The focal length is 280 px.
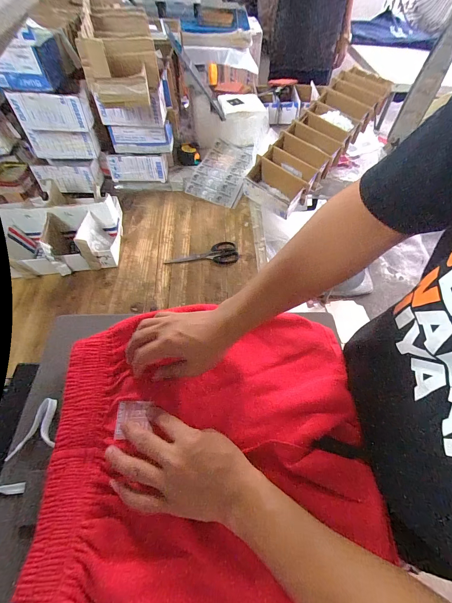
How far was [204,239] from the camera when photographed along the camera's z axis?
2.470ft

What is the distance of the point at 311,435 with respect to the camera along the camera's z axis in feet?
1.12

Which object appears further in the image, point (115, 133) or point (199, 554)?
point (115, 133)

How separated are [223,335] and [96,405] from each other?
18.5cm

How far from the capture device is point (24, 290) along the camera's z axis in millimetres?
641

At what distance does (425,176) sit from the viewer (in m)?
0.24

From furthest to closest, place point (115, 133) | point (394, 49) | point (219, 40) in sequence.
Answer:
point (394, 49) > point (219, 40) > point (115, 133)

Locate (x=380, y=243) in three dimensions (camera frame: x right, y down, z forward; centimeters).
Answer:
(16.8, -6.2, 29.7)

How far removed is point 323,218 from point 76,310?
547 millimetres

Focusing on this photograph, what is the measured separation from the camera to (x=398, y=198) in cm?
26.1

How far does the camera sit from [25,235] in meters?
0.70

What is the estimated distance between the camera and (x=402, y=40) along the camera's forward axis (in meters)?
1.94

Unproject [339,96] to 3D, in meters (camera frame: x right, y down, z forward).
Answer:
(0.369, -0.660, 0.897)

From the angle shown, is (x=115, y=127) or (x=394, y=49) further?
(x=394, y=49)

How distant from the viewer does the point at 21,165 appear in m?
0.78

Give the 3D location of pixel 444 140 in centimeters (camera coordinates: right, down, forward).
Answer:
(17.4, -12.8, 21.7)

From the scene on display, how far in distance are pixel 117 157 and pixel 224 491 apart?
82.9 centimetres

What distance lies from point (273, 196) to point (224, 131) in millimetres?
346

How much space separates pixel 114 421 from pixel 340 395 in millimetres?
297

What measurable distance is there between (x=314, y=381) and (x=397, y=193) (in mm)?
256

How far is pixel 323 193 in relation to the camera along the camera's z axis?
35.75 inches

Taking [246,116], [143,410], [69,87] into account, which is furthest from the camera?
[246,116]

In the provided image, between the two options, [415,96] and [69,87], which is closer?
[69,87]
